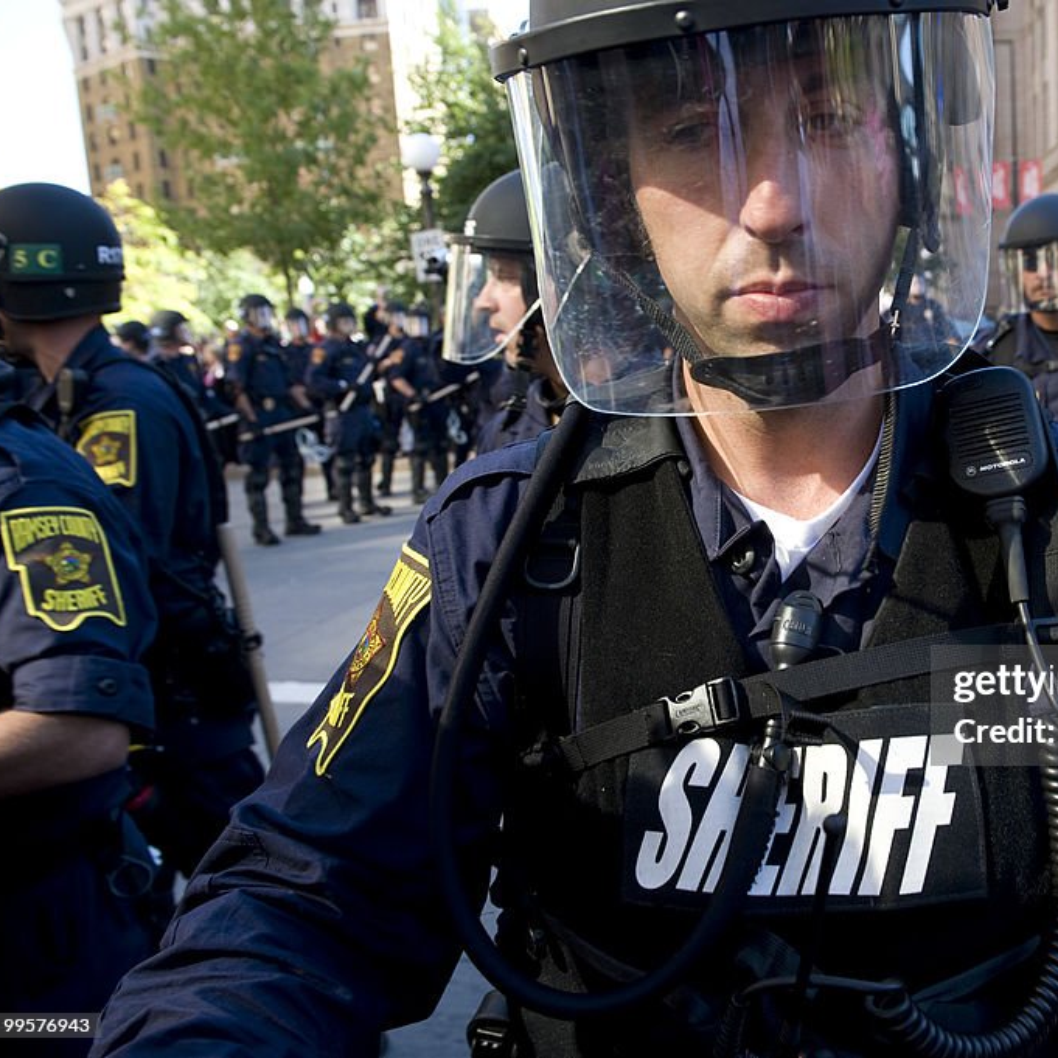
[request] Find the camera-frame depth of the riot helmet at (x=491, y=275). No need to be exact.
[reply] It's about 311 cm away.
